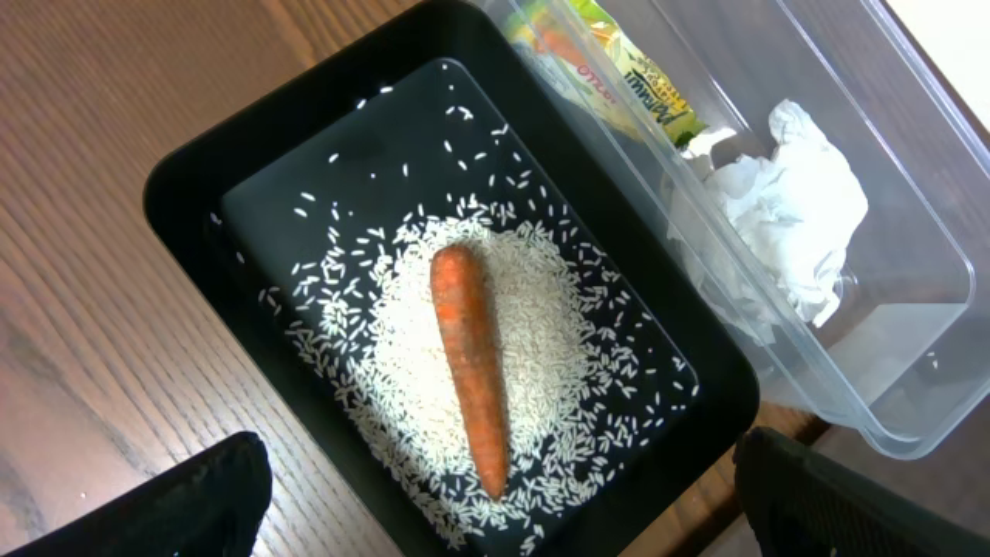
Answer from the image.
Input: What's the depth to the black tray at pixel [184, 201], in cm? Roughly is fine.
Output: 24 cm
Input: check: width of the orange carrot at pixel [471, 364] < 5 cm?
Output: yep
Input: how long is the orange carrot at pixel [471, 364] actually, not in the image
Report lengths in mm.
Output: 130 mm
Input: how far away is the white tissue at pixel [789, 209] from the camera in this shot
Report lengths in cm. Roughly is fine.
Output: 28 cm
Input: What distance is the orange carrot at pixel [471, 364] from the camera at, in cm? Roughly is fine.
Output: 25 cm
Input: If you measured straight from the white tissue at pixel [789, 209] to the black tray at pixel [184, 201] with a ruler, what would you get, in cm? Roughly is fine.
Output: 32 cm
